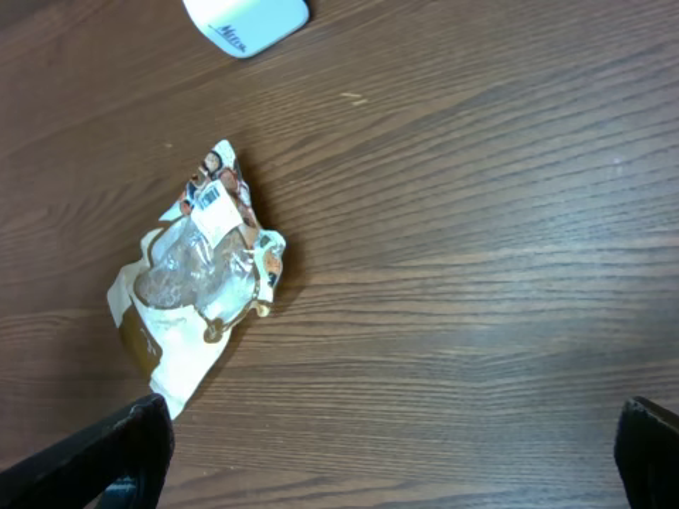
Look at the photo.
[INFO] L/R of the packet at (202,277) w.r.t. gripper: left
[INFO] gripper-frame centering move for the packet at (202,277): left by 6.6in; down by 4.5in
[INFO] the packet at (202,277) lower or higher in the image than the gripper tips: higher
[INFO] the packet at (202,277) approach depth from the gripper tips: 11.1in
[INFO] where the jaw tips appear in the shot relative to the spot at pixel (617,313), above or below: below
